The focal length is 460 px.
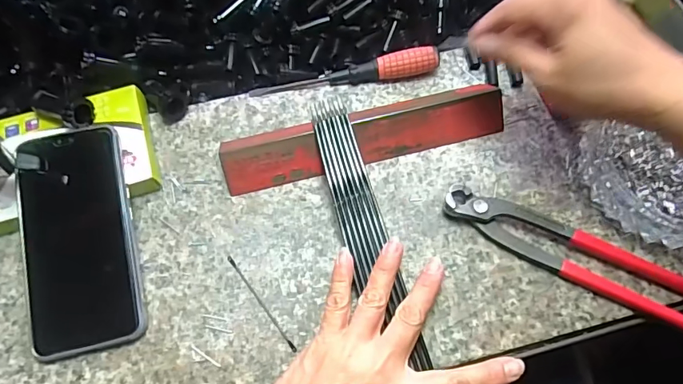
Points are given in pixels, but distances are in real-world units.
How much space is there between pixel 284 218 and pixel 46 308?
173 mm

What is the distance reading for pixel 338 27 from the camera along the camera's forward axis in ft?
1.375

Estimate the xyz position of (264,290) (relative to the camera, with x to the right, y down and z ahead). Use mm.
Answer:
(-56, 71, 334)

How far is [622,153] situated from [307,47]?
277mm

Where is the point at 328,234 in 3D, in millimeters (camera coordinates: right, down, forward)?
(-10, 32, 352)

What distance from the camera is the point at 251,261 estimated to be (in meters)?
0.343

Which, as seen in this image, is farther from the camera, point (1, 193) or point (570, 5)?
point (1, 193)

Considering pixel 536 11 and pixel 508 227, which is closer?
pixel 536 11

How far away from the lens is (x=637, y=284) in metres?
0.337

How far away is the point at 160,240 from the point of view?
0.350m

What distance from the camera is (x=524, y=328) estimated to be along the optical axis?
32.3cm

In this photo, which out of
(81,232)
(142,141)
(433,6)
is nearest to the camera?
(81,232)

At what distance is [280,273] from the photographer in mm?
340

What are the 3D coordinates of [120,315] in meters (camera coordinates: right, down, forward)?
(-0.149, 0.083, 0.311)

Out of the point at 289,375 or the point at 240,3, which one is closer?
the point at 289,375

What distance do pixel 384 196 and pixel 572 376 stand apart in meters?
0.273

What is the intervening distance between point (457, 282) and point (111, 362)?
24.7 cm

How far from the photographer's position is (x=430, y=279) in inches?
12.44

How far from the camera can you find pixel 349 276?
1.044 feet

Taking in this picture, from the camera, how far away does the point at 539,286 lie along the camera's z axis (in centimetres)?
33.5

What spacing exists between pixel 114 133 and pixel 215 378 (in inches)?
7.59

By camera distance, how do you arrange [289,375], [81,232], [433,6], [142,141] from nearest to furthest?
[289,375], [81,232], [142,141], [433,6]

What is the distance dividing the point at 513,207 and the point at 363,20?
21.0 cm
